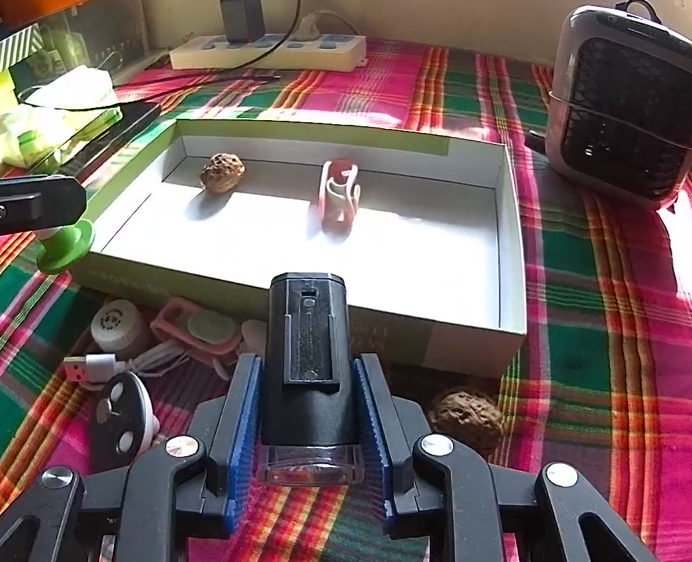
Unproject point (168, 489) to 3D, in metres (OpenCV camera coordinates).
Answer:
(-0.031, 0.038, 0.063)

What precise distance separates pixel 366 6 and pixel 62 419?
0.568 meters

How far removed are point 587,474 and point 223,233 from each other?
9.16 inches

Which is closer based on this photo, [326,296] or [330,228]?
[326,296]

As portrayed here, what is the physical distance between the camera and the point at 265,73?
43.2cm

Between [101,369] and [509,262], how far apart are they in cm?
20.3

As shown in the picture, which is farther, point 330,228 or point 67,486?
point 330,228

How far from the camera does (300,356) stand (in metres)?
0.109

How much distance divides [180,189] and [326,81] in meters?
0.220

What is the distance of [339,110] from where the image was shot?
1.156 feet

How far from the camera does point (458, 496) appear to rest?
66 millimetres

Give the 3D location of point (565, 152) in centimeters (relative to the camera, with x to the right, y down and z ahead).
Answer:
(15.9, -8.8, 25.9)

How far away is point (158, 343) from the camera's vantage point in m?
0.187

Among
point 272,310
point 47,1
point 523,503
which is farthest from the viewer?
point 47,1

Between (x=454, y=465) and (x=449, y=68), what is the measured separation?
1.562ft

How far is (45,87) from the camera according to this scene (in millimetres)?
324

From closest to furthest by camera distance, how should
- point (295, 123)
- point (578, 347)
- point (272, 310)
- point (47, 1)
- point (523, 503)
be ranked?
point (523, 503) < point (272, 310) < point (578, 347) < point (295, 123) < point (47, 1)

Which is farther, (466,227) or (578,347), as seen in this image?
(466,227)

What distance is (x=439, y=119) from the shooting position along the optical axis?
33.7cm

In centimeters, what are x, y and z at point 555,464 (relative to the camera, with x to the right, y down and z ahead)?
(4.3, 3.7, 7.2)

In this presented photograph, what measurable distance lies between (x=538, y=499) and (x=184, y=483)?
2.70 inches

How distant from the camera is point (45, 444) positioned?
150 mm

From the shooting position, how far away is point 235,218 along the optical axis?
0.252m
